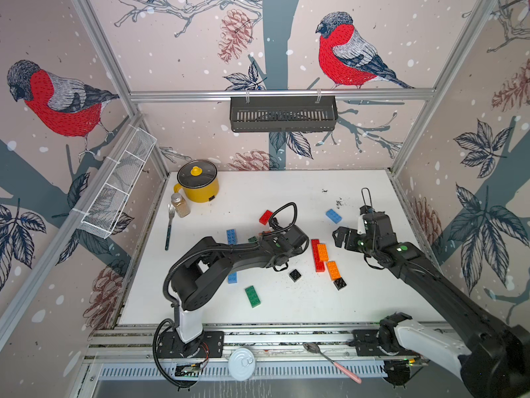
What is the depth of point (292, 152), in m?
1.20
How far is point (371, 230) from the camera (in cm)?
64.3
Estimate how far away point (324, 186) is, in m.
1.16
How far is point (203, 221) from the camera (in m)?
1.06
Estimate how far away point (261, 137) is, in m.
1.14
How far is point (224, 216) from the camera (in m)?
1.07
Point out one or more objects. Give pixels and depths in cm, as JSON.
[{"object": "small glass jar", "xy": [182, 207], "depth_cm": 101.6}, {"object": "yellow pot with lid", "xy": [197, 184], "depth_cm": 101.7}, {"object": "teal handled spoon", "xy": [171, 209], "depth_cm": 107.5}, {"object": "black small lego brick", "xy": [294, 274], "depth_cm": 87.0}, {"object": "black lego brick attached", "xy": [340, 283], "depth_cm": 85.1}, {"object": "dark green lego brick", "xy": [254, 300], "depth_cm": 82.2}]
